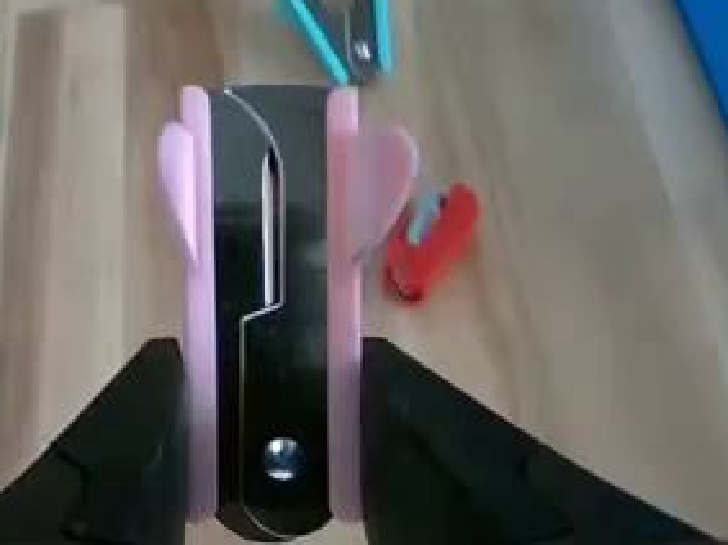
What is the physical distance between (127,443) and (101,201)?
225 millimetres

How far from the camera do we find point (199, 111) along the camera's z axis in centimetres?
10.4

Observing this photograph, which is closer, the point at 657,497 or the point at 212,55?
the point at 657,497

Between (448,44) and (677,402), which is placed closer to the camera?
(677,402)

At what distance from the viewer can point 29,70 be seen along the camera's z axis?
302mm

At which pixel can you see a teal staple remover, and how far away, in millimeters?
(338, 3), 320 millimeters

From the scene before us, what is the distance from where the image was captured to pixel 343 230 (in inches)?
4.10

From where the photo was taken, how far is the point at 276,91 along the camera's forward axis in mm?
106

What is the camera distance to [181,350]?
0.10 meters

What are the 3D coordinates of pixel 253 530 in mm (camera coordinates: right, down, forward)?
(-14, 32, 104)

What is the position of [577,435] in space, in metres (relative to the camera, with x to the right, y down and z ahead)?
(0.060, 0.047, 0.262)

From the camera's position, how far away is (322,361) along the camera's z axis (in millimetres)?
102

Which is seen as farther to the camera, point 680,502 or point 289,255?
point 680,502

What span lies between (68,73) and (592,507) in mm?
284

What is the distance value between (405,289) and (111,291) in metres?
0.10

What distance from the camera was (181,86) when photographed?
303mm

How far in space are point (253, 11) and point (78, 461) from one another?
275 mm

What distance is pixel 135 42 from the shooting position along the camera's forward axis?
0.31 meters
